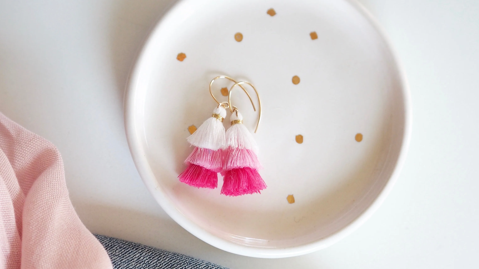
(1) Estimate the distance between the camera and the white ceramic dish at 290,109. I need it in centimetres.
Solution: 20.2
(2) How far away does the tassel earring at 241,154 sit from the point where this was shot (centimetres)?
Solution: 19.2
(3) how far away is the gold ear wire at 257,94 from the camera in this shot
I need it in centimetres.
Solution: 20.1
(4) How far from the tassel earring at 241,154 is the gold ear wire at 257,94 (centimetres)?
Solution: 2.7
